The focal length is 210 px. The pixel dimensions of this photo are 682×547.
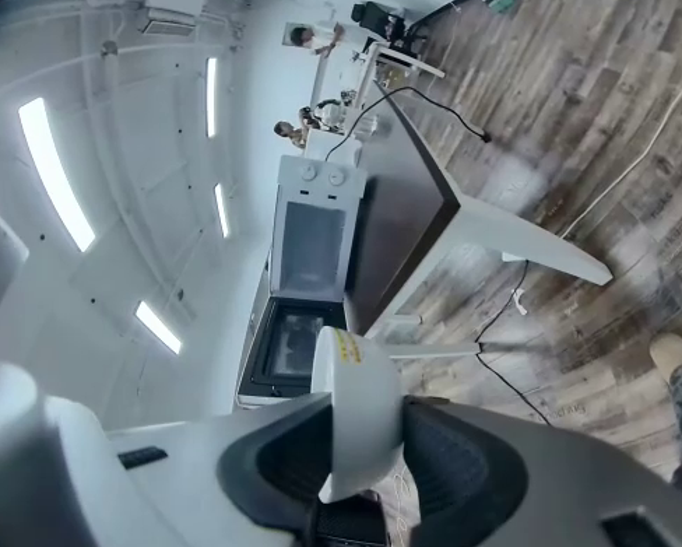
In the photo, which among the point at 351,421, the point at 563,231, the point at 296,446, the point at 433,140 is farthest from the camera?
the point at 433,140

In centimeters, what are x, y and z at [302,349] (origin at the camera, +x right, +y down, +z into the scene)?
(-9.8, 18.4, 50.1)

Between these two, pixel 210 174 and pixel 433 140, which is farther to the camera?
pixel 210 174

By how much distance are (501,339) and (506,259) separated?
396mm

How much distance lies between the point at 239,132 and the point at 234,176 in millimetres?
1013

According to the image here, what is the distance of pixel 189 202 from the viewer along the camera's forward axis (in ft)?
11.717

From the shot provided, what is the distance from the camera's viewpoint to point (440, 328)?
4.275 ft

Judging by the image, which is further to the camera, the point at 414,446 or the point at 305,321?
the point at 305,321

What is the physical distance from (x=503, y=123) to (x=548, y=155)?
42.5 centimetres

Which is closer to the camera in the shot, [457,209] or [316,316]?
[457,209]

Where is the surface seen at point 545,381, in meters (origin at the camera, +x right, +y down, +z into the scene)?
(0.792, 0.419, 0.529)

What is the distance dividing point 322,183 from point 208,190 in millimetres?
4560

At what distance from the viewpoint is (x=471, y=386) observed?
0.926 m

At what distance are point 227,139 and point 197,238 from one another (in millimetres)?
2111

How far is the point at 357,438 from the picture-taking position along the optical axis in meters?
0.081

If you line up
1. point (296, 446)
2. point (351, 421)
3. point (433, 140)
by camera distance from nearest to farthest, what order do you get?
point (296, 446) → point (351, 421) → point (433, 140)

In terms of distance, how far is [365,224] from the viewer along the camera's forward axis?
560mm

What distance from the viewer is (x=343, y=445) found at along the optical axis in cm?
7.9

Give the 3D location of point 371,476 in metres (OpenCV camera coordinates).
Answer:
(0.012, 0.105, 0.081)

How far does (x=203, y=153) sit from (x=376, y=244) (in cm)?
454.7

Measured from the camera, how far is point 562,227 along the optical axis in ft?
1.830

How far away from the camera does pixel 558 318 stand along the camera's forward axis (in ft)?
1.764

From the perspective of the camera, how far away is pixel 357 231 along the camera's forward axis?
2.157 ft
